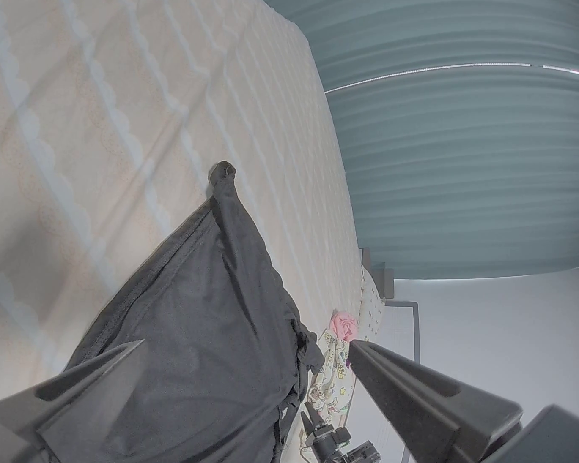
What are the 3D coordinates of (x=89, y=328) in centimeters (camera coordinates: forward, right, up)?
(11.3, -14.8, -7.5)

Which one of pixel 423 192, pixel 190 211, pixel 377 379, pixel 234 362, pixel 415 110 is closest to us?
pixel 377 379

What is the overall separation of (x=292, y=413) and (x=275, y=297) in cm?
31.8

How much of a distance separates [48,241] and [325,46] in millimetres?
1650

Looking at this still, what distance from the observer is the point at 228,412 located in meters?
0.24

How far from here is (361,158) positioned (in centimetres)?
154.6

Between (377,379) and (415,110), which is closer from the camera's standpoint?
(377,379)

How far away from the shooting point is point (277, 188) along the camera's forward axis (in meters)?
0.43

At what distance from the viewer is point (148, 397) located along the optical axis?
0.14 metres

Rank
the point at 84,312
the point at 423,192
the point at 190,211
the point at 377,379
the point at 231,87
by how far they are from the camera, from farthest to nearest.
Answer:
the point at 423,192, the point at 231,87, the point at 190,211, the point at 84,312, the point at 377,379

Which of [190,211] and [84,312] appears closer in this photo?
[84,312]

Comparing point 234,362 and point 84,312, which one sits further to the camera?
point 234,362

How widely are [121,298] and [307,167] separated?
0.56m

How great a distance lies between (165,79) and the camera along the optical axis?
0.19m

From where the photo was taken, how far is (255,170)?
35.5 cm

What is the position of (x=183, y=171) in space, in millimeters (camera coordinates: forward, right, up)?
(217, -113, 67)

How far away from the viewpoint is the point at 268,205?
0.39m

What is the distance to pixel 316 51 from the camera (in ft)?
3.93

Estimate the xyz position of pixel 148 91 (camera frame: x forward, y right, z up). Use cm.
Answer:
(17.4, -13.9, 15.0)

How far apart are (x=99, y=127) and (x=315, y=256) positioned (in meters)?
0.57

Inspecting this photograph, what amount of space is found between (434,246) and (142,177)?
211.4 centimetres

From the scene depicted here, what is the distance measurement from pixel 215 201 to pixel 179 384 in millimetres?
208

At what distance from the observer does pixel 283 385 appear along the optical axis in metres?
0.38
